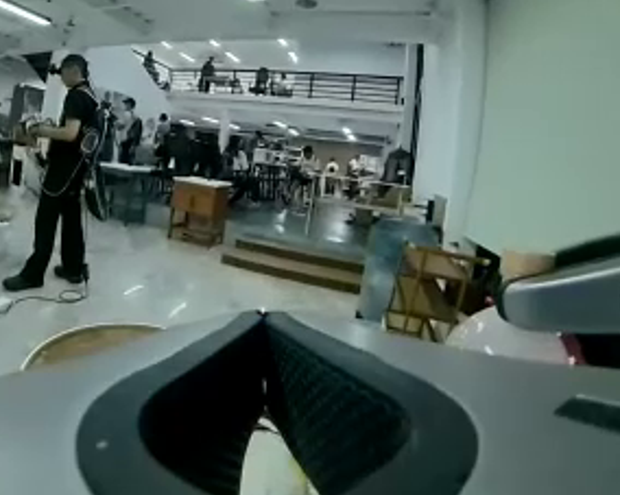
(1) Is point (332, 38) more remote from the camera than point (485, 59)?
(A) Yes
(B) No
Solution: A
(2) Is point (463, 173) more remote from the camera than point (287, 227)?
(A) Yes
(B) No
Solution: B
(3) Is point (243, 262) more remote from the camera than point (498, 149)?
(A) No
(B) Yes
Solution: B
(4) Given 4 ft, is point (97, 234) nearer the camera than that?
(A) Yes
(B) No
Solution: B
